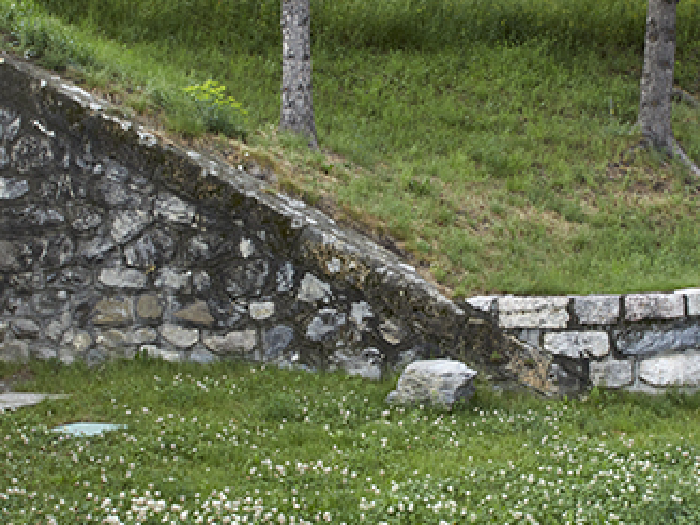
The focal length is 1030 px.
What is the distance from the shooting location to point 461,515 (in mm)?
4991

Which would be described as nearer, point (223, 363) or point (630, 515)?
point (630, 515)

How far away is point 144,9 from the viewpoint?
40.6ft

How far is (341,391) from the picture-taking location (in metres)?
7.23

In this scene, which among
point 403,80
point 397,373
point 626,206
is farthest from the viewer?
point 403,80

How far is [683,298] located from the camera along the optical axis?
7.93m

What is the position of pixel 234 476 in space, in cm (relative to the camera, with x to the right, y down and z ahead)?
(-62, 115, 560)

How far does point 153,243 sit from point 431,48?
6604 mm

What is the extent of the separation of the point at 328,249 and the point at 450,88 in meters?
5.48

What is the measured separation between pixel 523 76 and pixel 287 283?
6.40m

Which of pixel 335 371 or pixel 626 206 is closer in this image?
pixel 335 371

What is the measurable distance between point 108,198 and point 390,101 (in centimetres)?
469

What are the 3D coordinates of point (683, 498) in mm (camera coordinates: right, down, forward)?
(1673, 1176, 5171)

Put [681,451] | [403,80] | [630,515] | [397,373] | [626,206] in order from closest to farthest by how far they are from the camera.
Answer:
[630,515] < [681,451] < [397,373] < [626,206] < [403,80]

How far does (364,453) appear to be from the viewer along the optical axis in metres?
5.99

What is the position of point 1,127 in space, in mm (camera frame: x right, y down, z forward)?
(-2800, -1086, 8297)

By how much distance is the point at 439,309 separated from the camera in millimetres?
7596

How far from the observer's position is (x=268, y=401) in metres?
6.93

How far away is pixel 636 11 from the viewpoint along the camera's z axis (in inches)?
588

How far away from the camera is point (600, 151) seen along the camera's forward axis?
1149 cm

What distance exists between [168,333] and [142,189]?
1.12 meters

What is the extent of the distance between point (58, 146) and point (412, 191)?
3238 millimetres

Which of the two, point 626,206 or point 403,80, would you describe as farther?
point 403,80
